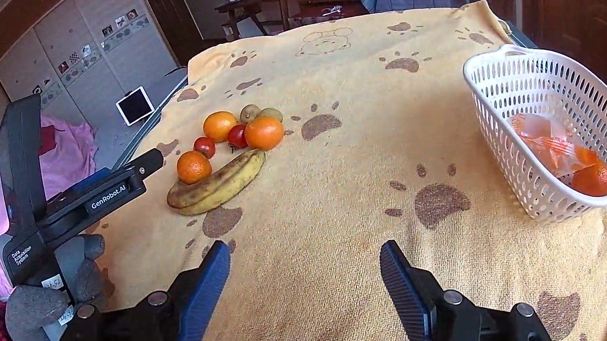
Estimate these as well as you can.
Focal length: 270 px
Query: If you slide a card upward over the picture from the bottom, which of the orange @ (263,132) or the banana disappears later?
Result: The orange
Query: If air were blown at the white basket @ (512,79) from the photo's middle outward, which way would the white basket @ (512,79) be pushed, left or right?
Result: Right
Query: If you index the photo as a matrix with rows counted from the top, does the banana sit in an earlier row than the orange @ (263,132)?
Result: No
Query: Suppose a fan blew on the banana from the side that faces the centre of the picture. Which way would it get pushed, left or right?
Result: Left
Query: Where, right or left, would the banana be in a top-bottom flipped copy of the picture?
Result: Left
